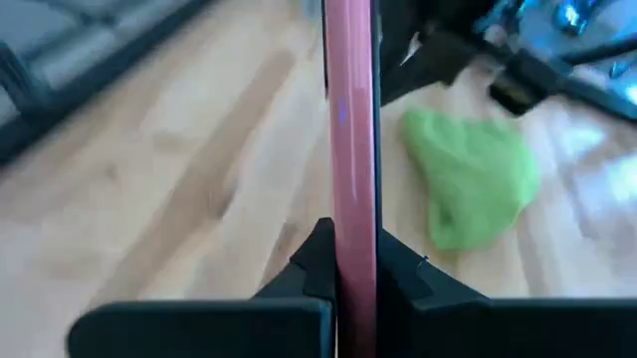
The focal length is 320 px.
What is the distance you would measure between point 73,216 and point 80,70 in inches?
5.63

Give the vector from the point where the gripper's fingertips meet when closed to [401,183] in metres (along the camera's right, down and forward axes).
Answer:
(0.069, -0.018, 0.209)

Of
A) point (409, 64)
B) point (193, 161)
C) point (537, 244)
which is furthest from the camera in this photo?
point (537, 244)

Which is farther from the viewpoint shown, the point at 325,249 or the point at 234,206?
the point at 234,206

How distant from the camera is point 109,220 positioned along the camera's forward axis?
8.72 inches

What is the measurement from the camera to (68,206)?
0.722ft

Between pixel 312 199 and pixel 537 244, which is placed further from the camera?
pixel 537 244

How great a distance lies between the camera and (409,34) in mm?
228

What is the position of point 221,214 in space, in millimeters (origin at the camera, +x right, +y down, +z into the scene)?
(-76, 25, 247)

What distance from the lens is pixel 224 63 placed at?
14.17 inches

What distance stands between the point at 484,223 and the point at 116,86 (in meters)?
0.35

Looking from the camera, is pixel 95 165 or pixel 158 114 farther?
pixel 158 114

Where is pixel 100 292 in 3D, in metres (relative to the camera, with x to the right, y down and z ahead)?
(-0.134, 0.067, 0.194)

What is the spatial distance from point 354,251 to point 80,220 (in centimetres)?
22.4

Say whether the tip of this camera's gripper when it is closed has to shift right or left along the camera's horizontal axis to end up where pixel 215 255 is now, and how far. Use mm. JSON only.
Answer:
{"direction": "left", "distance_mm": 84}

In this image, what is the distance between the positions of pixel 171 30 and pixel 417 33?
0.890 ft

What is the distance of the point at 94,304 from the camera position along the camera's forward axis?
19.0 centimetres

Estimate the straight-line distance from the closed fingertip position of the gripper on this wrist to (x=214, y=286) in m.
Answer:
0.14

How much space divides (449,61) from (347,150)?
0.20 meters

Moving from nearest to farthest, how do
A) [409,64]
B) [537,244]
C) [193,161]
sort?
[409,64]
[193,161]
[537,244]

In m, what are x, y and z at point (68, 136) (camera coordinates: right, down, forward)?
(-0.199, -0.036, 0.252)

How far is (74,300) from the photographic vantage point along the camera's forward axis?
0.19 m

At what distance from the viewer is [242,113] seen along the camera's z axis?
0.32m

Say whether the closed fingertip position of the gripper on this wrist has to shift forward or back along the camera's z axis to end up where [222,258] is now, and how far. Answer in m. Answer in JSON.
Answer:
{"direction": "forward", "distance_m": 0.117}

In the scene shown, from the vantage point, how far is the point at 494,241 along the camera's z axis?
306 millimetres

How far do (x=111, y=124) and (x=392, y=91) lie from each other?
0.23 meters

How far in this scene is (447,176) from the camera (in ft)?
1.00
